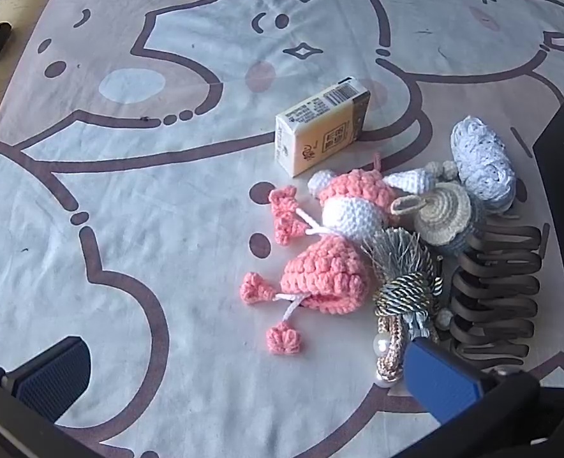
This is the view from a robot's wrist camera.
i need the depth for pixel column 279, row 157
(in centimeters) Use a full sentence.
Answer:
Seen from the camera, pixel column 279, row 157 lies at a depth of 36.5 cm.
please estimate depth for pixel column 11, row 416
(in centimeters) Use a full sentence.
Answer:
The camera sees pixel column 11, row 416 at a depth of 6.9 cm.
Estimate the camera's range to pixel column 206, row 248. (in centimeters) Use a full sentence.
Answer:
The camera is separated from pixel column 206, row 248 by 33.5 cm.
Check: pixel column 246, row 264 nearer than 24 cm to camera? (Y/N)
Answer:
N
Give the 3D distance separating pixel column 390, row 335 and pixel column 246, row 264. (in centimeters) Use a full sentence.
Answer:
Pixel column 246, row 264 lies at a distance from pixel column 390, row 335 of about 11.0 cm.
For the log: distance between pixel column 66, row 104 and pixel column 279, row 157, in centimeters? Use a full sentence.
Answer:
From pixel column 66, row 104 to pixel column 279, row 157 it is 20.9 cm.
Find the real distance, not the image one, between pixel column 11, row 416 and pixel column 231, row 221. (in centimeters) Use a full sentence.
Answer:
Pixel column 11, row 416 and pixel column 231, row 221 are 28.0 cm apart.
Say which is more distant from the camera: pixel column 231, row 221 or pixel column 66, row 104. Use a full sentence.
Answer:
Between pixel column 231, row 221 and pixel column 66, row 104, the greater distance from the camera belongs to pixel column 66, row 104.
